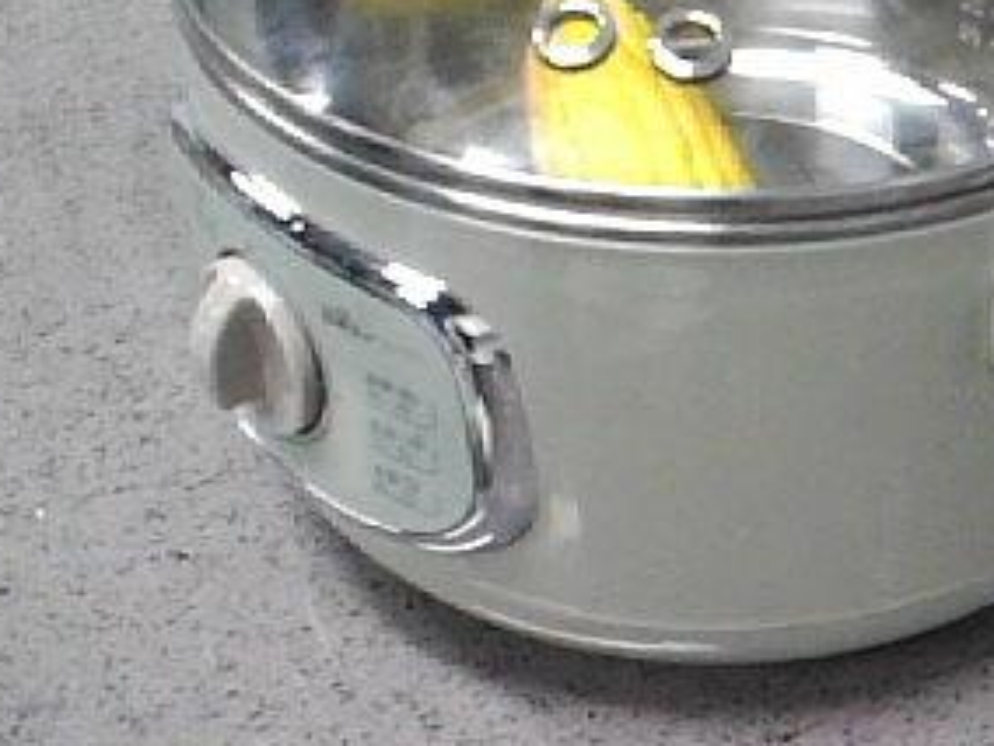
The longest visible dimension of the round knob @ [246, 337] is 0.037 meters.
